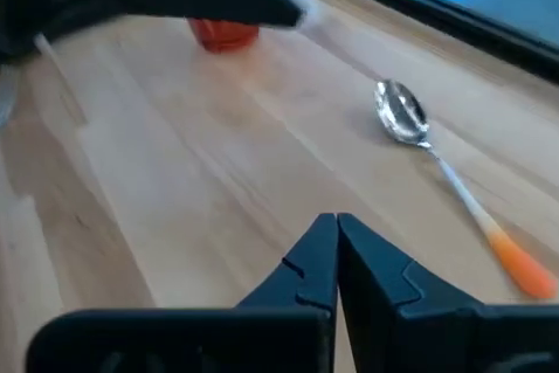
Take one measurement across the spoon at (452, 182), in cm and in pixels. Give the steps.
Actual span ≈ 17.5 cm
Opposite edges: (377, 84), (541, 297)
Span in the image = √((541 - 377)² + (297 - 84)²) = 269 px
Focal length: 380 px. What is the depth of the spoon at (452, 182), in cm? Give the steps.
Depth = focal length × actual span / span in the image = 380 × 17.5 / 269 = 24.7 cm
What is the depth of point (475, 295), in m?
0.20
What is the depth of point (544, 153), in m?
0.25
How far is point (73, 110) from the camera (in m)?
0.33
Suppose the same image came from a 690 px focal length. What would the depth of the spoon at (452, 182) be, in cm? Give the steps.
Depth = focal length × actual span / span in the image = 690 × 17.5 / 269 = 44.9 cm
